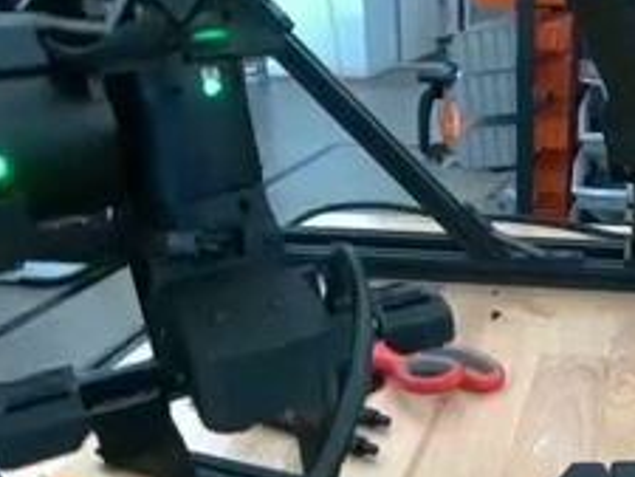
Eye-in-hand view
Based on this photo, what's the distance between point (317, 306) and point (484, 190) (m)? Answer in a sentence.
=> The actual distance between point (317, 306) and point (484, 190) is close to 2.81 m.
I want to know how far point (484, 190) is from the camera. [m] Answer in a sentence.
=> Point (484, 190) sits 3.07 m from the camera.
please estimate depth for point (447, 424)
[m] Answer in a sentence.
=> From the lens, point (447, 424) is about 0.52 m away.
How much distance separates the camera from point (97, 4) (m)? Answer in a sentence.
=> Relative to the camera, point (97, 4) sits at a depth of 0.34 m.
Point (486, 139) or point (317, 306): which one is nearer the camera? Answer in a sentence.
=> Between point (317, 306) and point (486, 139), the nearer to the camera turns out to be point (317, 306).
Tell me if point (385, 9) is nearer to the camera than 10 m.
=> Yes
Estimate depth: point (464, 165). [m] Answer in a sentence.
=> In camera coordinates, point (464, 165) has a depth of 2.93 m.
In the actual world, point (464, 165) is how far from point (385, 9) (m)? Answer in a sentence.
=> The distance separating point (464, 165) and point (385, 9) is roughly 2.63 m.
